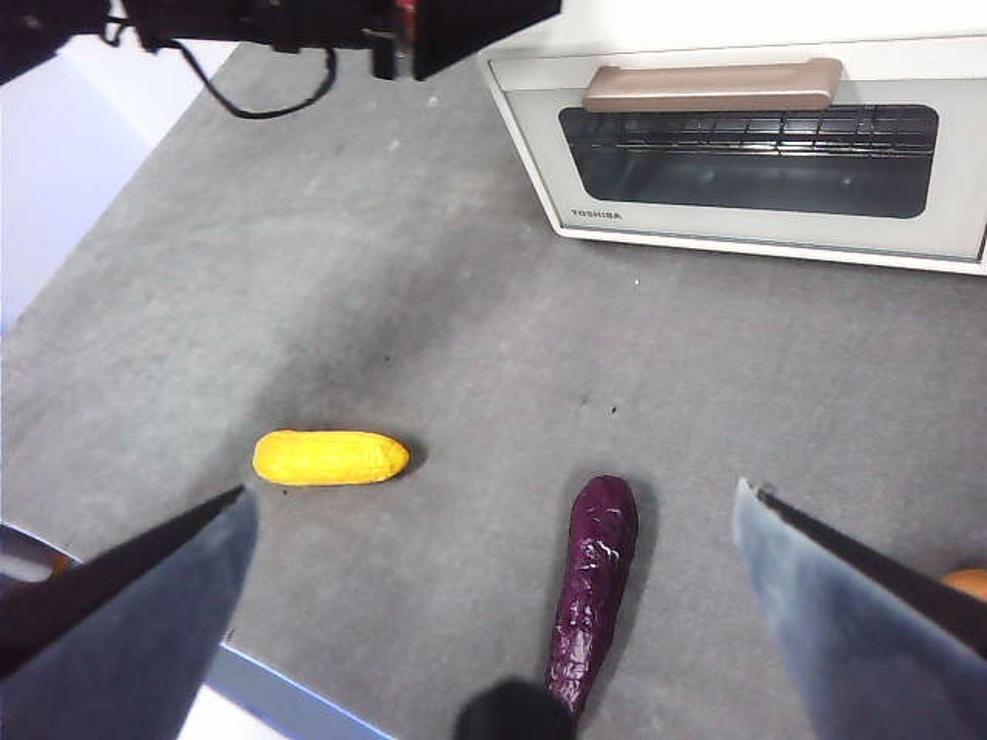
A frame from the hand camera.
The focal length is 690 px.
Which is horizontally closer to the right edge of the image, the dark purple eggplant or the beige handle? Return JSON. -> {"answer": "the beige handle"}
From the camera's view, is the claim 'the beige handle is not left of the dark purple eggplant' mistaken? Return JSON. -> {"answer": "no"}
